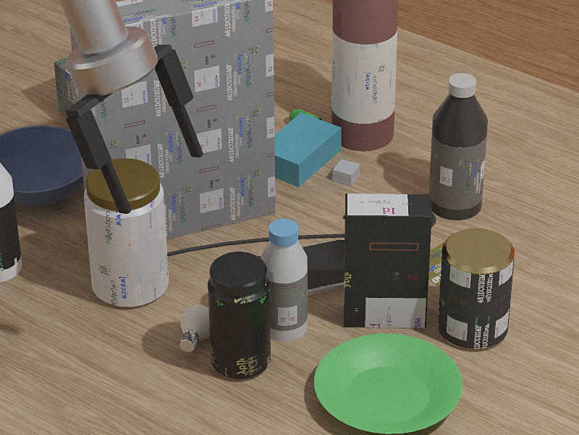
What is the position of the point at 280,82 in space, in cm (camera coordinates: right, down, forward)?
(-1.1, -17.1, 236.3)

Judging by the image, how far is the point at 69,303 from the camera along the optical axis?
2018mm

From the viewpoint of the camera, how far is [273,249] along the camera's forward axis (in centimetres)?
190.9

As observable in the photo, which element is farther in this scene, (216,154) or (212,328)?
(216,154)

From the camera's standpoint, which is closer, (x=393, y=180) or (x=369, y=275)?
(x=369, y=275)

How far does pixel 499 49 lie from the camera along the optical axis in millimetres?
3851

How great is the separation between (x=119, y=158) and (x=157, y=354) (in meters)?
0.221

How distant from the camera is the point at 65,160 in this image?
86.72 inches

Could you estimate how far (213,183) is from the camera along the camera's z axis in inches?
82.05

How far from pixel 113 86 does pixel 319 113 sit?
27.68 inches

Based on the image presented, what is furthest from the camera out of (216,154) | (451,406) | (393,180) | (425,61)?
(425,61)

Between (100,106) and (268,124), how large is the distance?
0.200 meters

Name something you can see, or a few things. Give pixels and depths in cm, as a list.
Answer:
- block [305, 148]: 219.1 cm
- bulb [194, 327]: 194.2 cm

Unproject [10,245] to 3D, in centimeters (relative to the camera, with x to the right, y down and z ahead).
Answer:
(-30.3, 3.0, 202.9)

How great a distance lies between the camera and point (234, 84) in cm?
201.7

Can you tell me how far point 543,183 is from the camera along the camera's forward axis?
218.8 centimetres

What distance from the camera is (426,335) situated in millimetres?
1973

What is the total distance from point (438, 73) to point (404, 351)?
0.552 metres
